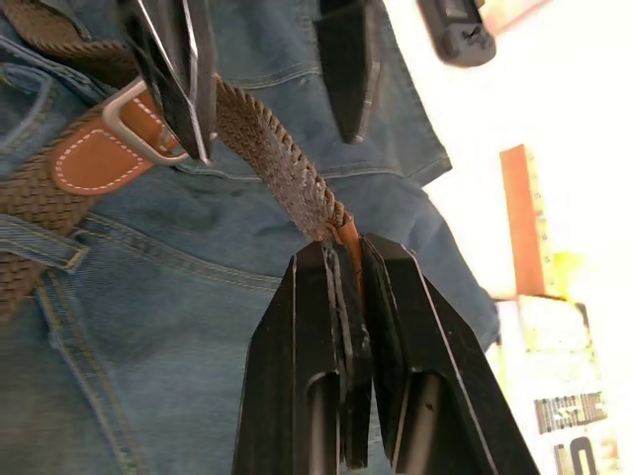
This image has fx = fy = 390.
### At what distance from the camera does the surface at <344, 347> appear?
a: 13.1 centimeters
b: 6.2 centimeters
b: 6.2 centimeters

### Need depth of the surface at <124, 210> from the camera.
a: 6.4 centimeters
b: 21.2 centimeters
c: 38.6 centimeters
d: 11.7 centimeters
b: 21.2 centimeters

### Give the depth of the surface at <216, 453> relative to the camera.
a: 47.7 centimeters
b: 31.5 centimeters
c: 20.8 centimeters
c: 20.8 centimeters

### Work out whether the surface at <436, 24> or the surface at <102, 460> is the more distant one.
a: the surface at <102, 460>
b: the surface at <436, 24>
b: the surface at <436, 24>

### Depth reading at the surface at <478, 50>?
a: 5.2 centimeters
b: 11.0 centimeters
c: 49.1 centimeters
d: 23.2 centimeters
c: 49.1 centimeters

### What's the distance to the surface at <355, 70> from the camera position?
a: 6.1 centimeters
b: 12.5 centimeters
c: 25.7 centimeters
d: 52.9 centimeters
b: 12.5 centimeters

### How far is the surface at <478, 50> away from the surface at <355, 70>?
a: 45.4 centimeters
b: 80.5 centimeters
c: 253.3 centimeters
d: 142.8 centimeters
a: 45.4 centimeters

